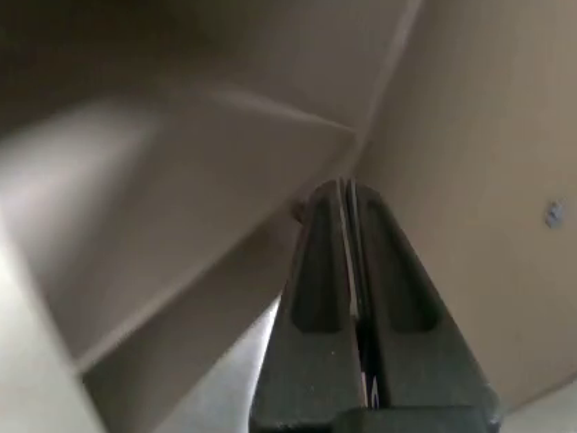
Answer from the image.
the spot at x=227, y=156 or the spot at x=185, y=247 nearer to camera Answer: Going with the spot at x=185, y=247.
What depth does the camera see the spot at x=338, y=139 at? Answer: 45.1 cm from the camera.
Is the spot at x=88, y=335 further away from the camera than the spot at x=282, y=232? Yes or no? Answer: No
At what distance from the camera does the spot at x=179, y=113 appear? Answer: The depth is 39.4 cm.
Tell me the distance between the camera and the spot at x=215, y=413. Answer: 70.4 cm, roughly.
